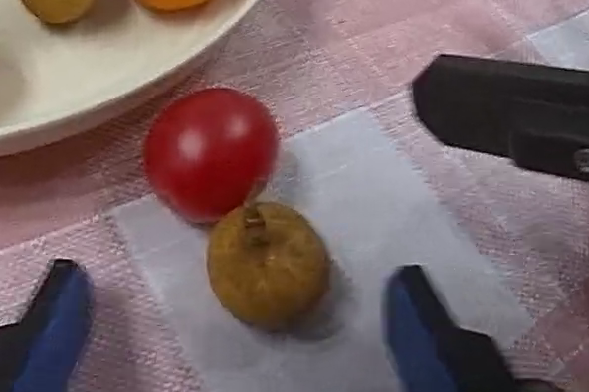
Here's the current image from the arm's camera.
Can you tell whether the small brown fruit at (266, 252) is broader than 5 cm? No.
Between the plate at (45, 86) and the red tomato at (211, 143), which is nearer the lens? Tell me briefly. The red tomato is the nearer one.
